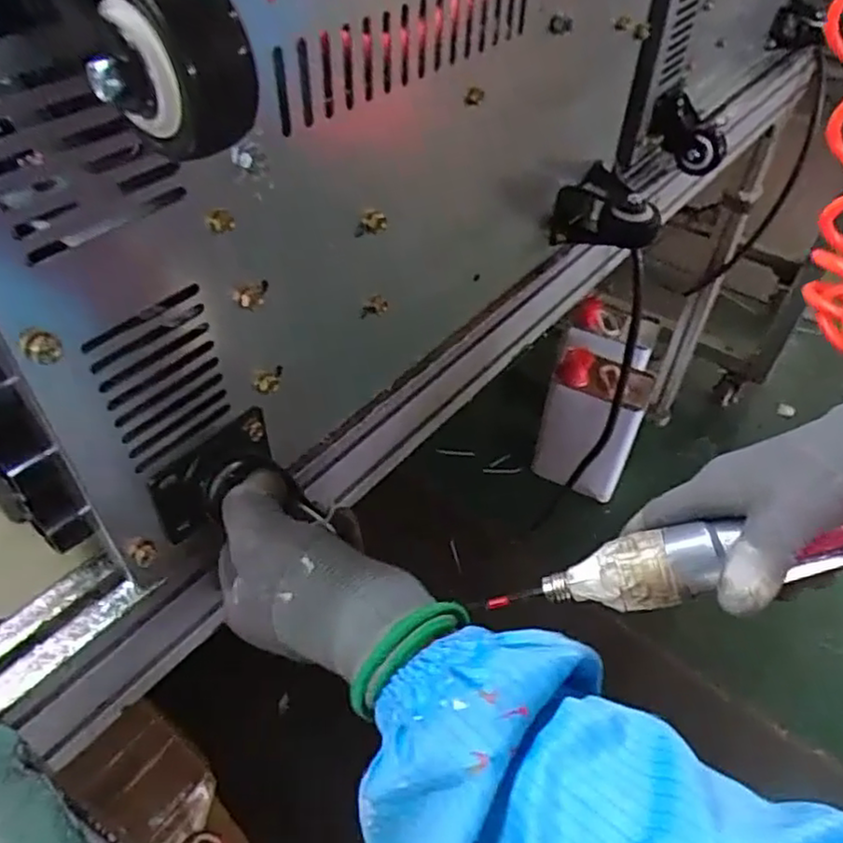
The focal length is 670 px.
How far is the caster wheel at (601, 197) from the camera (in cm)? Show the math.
Edge pixels: (548, 221), (661, 221)
Real size ≈ 9.3 cm
Size in pixels = 661 − 548 = 113 px
Distance = focal length × real size / size in pixels = 670 × 9.3 / 113 = 55.1 cm
